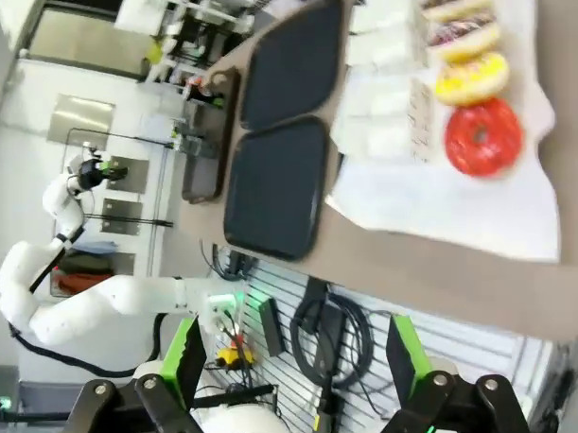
Prompt: How far off is the red donut @ (483,136) from whoever took this picture? A rough figure will do.
Response: 31 centimeters

Prompt: What depth would a depth sensor at the camera report for pixel (271,333)? A rough figure will do.
Response: 87 centimeters

Prompt: Please tell me the depth of pixel (21,74) as seen from the camera. A rough figure will do.
Response: 297 centimeters

